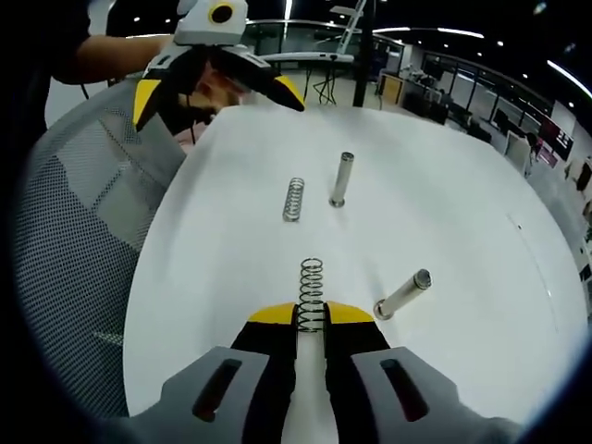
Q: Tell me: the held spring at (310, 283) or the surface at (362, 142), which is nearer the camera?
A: The held spring at (310, 283).
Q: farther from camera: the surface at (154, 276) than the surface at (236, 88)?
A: No.
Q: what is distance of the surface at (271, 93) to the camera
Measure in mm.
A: About 173 millimeters.
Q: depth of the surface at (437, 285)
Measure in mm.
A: About 141 millimeters.
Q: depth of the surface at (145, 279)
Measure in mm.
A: About 124 millimeters.
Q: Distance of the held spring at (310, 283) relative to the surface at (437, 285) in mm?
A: About 118 millimeters.
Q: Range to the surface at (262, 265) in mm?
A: About 150 millimeters.
